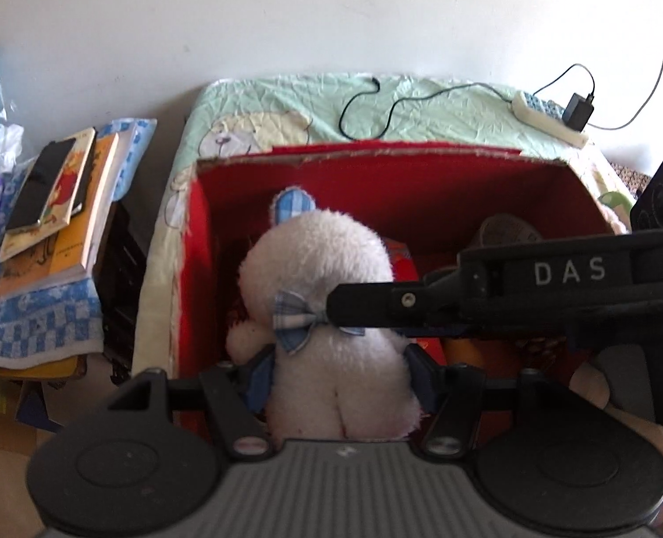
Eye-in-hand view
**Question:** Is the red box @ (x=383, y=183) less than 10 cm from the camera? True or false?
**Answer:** False.

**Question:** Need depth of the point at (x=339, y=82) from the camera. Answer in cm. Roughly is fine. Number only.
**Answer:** 49

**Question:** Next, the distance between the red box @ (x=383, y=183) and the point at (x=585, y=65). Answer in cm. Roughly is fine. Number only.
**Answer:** 69

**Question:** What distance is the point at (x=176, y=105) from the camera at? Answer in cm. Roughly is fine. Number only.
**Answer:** 51

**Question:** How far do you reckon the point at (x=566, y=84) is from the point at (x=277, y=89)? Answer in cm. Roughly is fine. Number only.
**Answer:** 61

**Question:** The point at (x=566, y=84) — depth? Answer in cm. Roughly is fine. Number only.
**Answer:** 49

